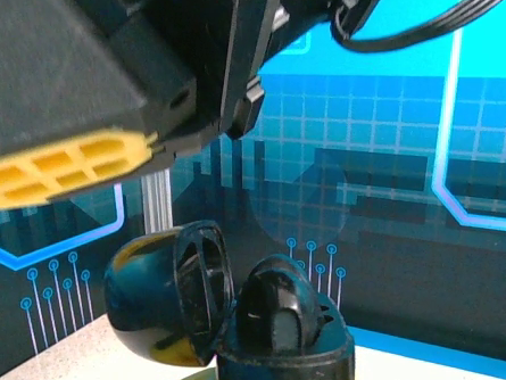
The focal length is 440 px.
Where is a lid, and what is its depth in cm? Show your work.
Pixel: (169, 287)
Endpoints: (158, 233), (182, 364)
Apparent size = sqrt((182 - 158)**2 + (364 - 233)**2) = 133 px
Actual size ~ 2.1 cm
Depth = focal length * actual size / apparent size = 440 * 2.1 / 133 = 6.9 cm
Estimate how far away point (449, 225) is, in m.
0.656
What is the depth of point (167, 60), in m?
0.097
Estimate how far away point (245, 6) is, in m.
0.077
